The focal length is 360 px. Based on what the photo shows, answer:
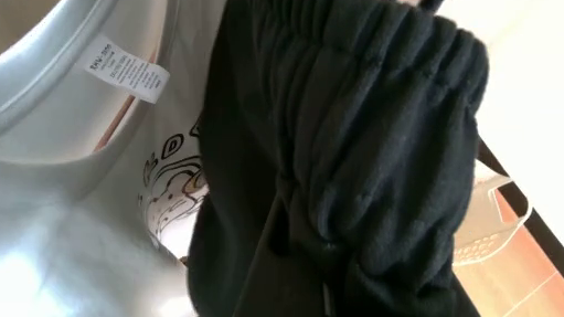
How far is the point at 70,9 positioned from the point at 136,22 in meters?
0.051

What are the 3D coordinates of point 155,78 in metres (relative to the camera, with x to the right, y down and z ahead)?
(-0.074, -0.047, 0.218)

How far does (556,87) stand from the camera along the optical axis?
1082 millimetres

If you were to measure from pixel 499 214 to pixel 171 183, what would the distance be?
102.3 centimetres

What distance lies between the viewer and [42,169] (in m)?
0.192

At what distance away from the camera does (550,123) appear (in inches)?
44.64

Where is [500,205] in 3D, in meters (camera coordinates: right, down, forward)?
(0.705, 0.153, 1.109)

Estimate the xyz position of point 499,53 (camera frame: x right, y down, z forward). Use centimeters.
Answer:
(77.1, -37.3, 122.6)

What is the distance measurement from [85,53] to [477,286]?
1.439 m

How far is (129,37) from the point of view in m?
0.213

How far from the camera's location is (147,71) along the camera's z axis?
217 mm

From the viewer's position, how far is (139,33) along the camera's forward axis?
0.726ft

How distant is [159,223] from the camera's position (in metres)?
0.510

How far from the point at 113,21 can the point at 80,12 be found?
26mm

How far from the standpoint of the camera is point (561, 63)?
1.051 meters

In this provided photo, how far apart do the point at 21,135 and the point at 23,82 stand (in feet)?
0.085

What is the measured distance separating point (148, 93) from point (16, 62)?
2.73 inches

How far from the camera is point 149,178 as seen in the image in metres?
0.371
